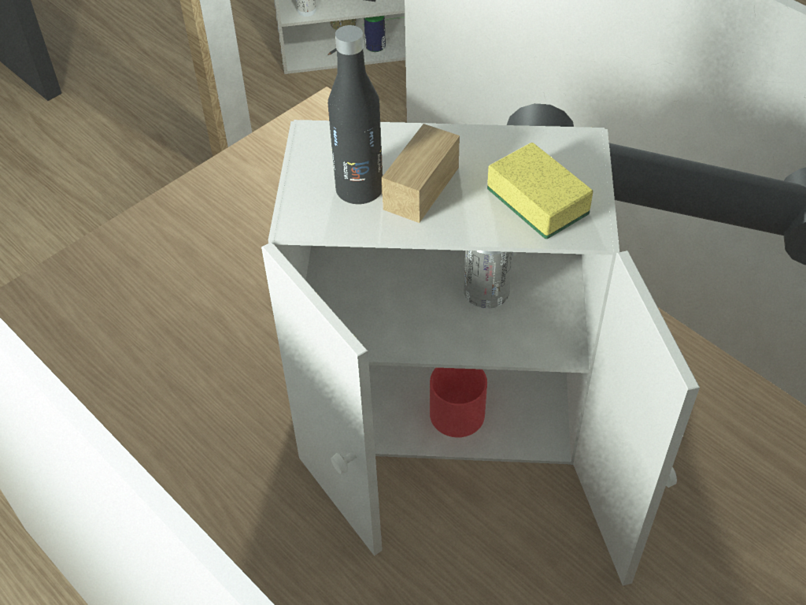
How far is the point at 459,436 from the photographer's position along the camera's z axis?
5.374 ft

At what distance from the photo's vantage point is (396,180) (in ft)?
4.096

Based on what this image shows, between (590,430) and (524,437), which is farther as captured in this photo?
(524,437)

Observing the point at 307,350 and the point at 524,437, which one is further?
the point at 524,437

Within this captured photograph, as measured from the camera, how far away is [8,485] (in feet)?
6.499

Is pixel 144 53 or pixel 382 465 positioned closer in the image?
pixel 382 465

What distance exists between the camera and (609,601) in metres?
1.473

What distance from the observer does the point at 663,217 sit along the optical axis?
2.040 meters

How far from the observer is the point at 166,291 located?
185.3 centimetres

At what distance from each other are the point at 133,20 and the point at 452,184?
2540mm

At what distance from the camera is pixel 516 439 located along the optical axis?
1.637 metres

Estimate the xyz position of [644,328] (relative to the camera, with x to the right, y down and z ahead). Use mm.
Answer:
(276, 30, 1203)

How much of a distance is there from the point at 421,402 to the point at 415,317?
0.785ft

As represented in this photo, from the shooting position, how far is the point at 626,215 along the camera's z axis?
2.118 meters

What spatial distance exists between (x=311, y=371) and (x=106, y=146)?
2.025 metres

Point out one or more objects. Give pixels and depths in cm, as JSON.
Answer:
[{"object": "bottle", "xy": [354, 123], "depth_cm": 120.0}, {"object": "block", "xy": [420, 172], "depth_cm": 125.5}]

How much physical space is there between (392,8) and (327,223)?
6.934ft

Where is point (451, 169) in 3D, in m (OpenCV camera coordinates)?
(0.061, -0.166, 1.315)
